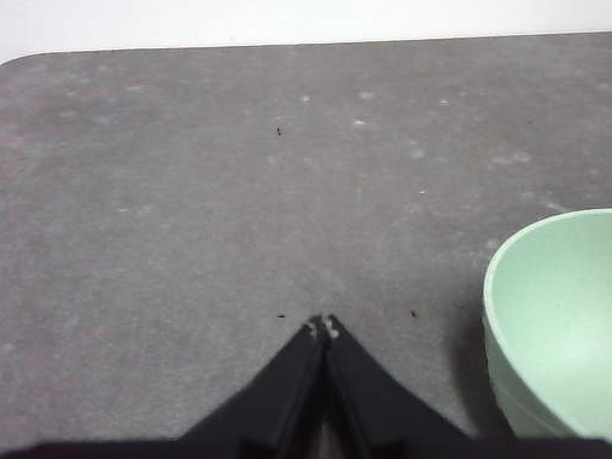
When the green bowl near (599, 324) and pixel (246, 243) are compared by distance to the camera, the closer is the green bowl near (599, 324).
The z-distance from the camera to pixel (331, 211) is 0.401m.
The depth of pixel (495, 290) is 0.218m.
Along the camera's viewing axis, pixel (46, 70) is 0.698m out.
From the lens, pixel (319, 273) is about 0.343m away.
Seen from the camera, pixel (202, 435) lies at a depth of 0.080m.
